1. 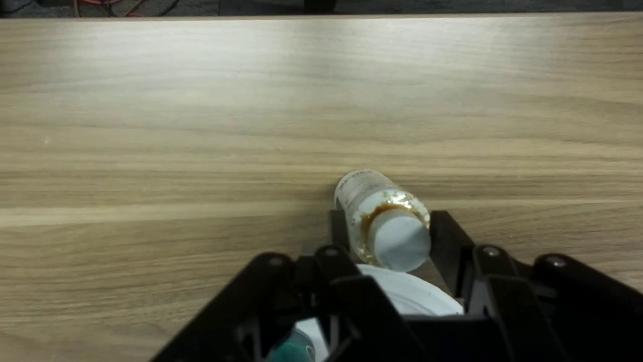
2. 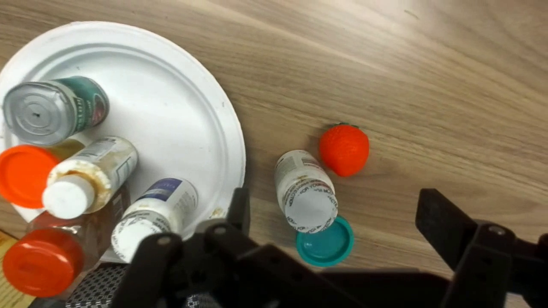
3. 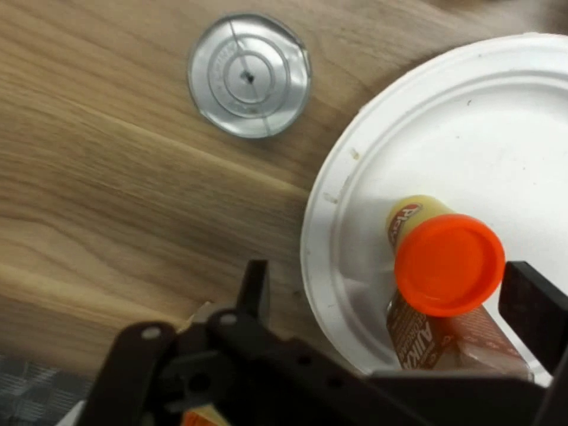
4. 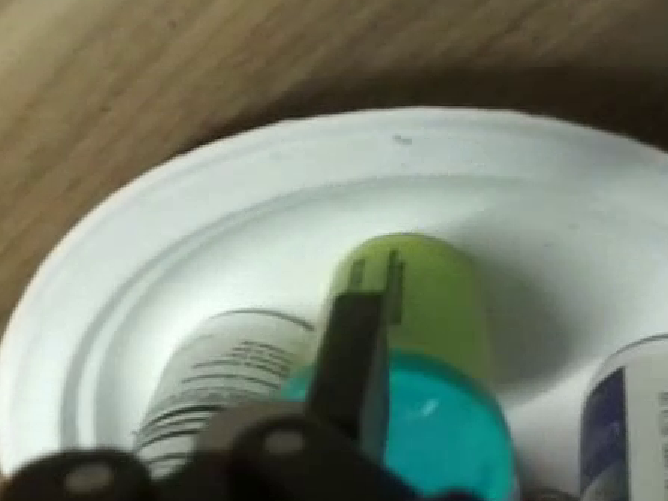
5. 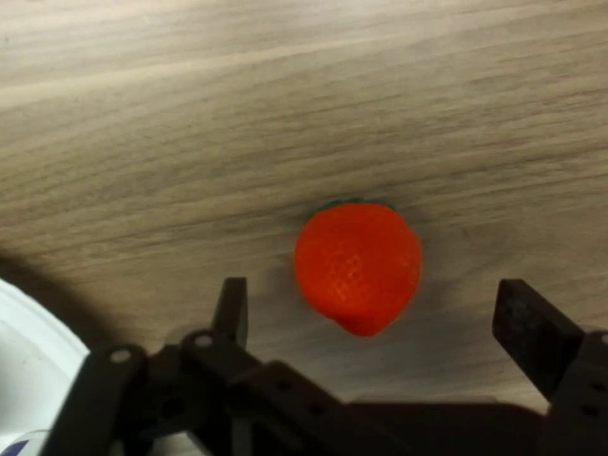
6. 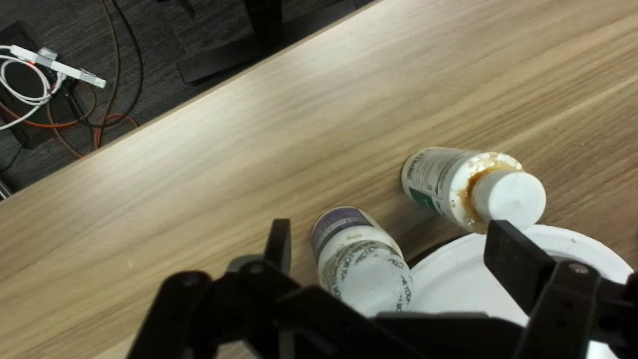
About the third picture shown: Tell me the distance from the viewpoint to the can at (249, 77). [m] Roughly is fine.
about 0.16 metres
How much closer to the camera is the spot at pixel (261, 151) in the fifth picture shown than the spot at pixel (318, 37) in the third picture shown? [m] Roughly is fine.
0.03 metres
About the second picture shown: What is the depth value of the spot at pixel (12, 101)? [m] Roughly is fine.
about 0.21 metres
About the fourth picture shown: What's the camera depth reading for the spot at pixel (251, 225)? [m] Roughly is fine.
about 0.25 metres
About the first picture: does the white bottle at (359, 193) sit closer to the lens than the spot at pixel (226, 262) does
yes
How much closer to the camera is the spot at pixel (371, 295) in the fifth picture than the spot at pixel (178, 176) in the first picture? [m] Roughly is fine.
0.10 metres
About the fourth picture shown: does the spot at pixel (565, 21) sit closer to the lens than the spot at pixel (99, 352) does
yes
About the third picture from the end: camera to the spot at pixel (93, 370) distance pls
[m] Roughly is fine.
about 0.27 metres
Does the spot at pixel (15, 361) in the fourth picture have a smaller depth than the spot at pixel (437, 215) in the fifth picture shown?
no
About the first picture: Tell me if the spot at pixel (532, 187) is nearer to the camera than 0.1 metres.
no
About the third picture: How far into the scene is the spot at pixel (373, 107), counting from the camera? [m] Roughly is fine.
about 0.21 metres
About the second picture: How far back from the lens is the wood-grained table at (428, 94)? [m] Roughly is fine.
about 0.30 metres
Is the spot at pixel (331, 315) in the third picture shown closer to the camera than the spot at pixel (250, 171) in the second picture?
yes
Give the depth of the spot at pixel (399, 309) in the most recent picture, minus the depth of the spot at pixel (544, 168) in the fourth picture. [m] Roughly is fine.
-0.04 metres
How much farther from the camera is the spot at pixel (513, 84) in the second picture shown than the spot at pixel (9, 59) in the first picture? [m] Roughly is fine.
0.07 metres
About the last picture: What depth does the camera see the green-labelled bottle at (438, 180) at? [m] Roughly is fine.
about 0.19 metres
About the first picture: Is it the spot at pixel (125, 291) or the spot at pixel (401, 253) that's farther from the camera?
the spot at pixel (125, 291)
